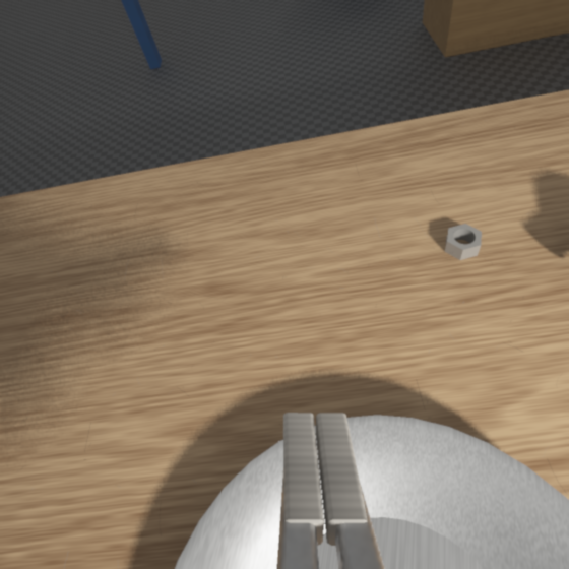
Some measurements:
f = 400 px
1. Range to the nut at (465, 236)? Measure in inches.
It's 10in away.
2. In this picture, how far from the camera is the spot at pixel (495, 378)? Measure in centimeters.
21cm, roughly.
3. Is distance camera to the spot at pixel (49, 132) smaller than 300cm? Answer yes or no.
yes
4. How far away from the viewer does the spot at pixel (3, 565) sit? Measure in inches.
Roughly 8in.
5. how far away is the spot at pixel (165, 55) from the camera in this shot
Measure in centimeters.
192cm, roughly.
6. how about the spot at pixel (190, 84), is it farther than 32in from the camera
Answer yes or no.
yes
